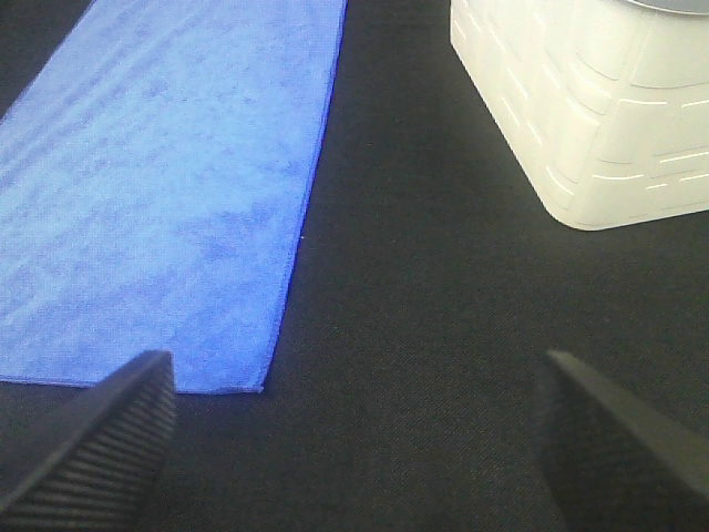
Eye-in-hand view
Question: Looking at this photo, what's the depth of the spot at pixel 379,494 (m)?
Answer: Around 0.310 meters.

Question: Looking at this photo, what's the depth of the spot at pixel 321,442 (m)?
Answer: Around 0.329 meters.

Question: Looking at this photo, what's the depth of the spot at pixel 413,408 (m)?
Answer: Around 0.340 meters.

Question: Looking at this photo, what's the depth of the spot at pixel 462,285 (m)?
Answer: Around 0.395 meters.

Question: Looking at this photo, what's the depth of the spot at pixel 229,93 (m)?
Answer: Around 0.532 meters.

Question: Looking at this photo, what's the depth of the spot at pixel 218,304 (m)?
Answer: Around 0.390 meters.

